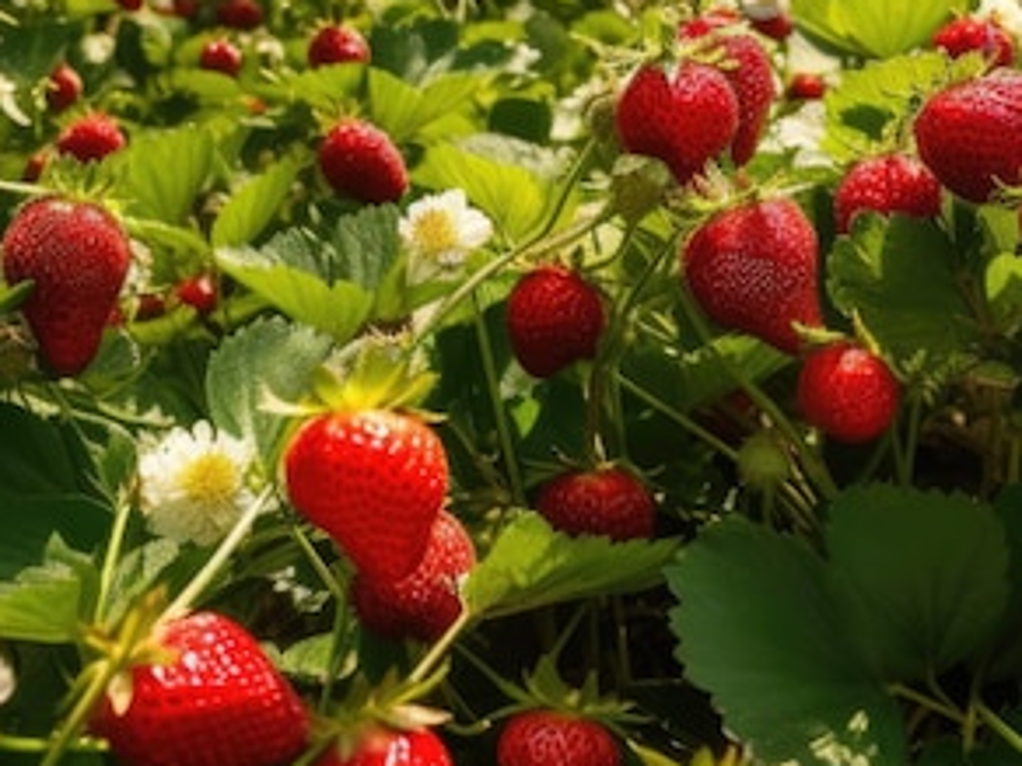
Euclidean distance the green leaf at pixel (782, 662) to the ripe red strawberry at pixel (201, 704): 12 centimeters
